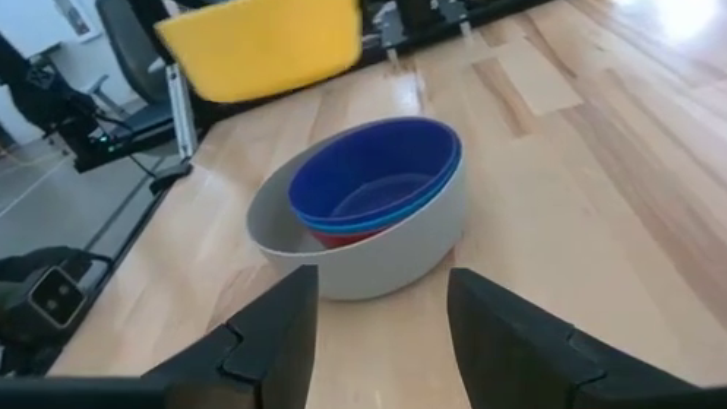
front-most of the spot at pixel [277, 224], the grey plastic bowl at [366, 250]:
The grey plastic bowl at [366, 250]
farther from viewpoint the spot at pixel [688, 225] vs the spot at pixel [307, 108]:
The spot at pixel [307, 108]
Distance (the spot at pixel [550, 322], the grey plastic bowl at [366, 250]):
19.0 cm
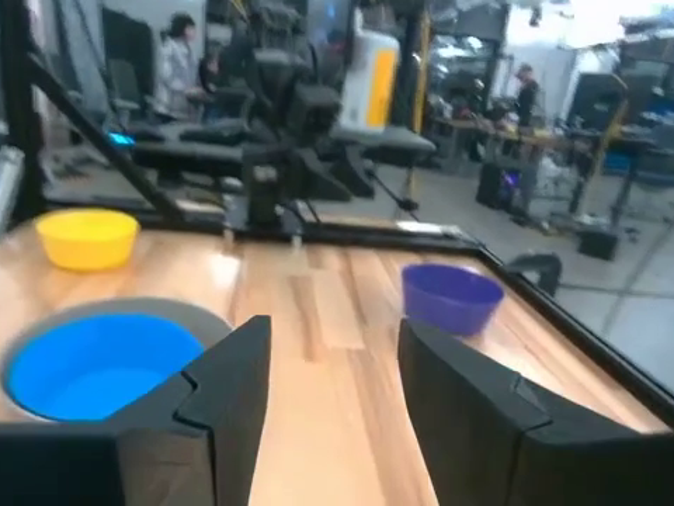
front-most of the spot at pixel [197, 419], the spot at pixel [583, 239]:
The spot at pixel [197, 419]
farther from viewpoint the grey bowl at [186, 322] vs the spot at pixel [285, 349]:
The spot at pixel [285, 349]
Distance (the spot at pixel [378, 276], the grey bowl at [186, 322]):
34.2 cm
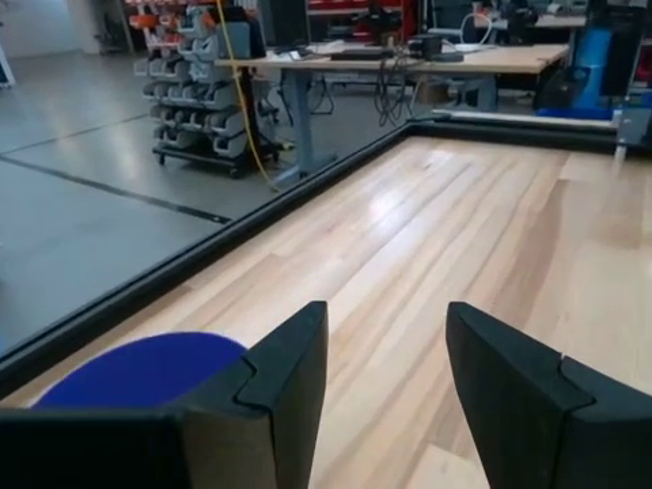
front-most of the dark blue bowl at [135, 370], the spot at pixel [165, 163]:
The dark blue bowl at [135, 370]
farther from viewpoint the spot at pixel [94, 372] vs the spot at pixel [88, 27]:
The spot at pixel [88, 27]
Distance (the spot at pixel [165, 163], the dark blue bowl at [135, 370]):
331.1 cm
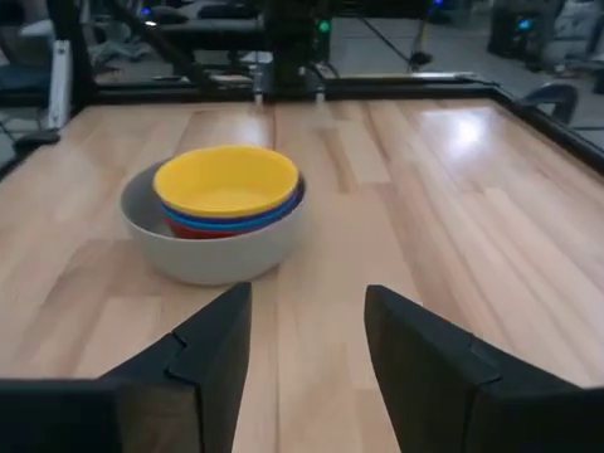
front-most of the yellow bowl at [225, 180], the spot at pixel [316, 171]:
The yellow bowl at [225, 180]
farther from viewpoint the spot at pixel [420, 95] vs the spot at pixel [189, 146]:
The spot at pixel [420, 95]
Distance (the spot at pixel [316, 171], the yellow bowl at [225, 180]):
15.3 cm
